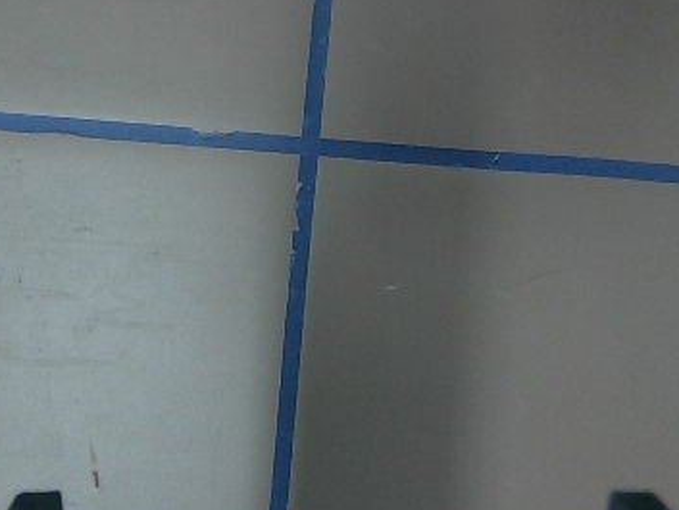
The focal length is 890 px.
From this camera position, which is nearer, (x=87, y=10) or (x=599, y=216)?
(x=87, y=10)

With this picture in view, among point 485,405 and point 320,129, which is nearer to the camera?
point 320,129

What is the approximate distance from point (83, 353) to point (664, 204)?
12.91 inches

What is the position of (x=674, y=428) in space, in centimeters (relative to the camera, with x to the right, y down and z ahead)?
(18.6, 9.6, 52.3)

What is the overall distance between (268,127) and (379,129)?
60 millimetres

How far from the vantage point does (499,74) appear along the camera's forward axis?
0.482 meters

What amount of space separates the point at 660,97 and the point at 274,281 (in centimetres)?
23.2

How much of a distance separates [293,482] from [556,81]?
0.263 metres

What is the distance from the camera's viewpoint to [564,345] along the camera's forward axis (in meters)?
0.509

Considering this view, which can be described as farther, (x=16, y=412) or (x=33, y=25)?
(x=16, y=412)

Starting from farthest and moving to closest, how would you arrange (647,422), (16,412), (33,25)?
(647,422) → (16,412) → (33,25)

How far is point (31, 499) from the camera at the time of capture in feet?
0.466

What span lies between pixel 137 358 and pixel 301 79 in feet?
0.580

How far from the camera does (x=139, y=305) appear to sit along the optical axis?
48.2cm

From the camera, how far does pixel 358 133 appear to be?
0.480 metres

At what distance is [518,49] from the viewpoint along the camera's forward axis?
481mm

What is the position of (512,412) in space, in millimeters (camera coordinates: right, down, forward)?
(95, 87, 512)

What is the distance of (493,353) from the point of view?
1.659ft

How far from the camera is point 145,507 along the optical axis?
19.69 inches

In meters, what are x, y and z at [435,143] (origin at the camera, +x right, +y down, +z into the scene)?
(0.052, -0.061, 0.485)

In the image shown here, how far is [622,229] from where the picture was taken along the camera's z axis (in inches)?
19.77

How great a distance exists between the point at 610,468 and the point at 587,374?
56 millimetres

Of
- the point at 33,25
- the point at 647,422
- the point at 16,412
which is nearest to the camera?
the point at 33,25
